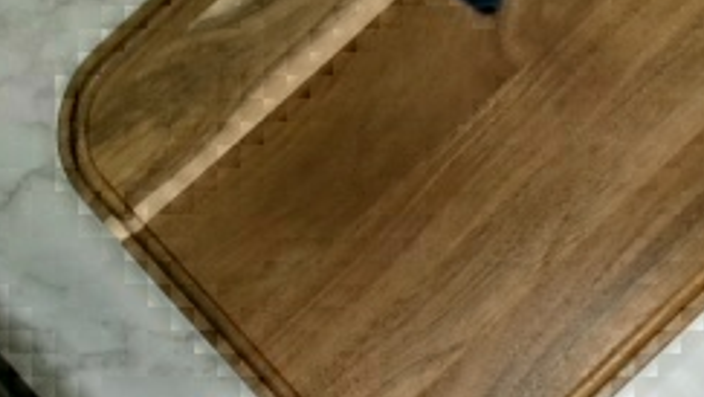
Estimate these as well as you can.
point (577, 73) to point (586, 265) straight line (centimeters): 9.8
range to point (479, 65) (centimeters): 45.7
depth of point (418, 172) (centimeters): 45.2
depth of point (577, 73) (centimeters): 44.8
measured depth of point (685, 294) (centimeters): 42.2
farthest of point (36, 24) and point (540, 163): point (36, 24)
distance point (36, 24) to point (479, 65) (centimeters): 24.2
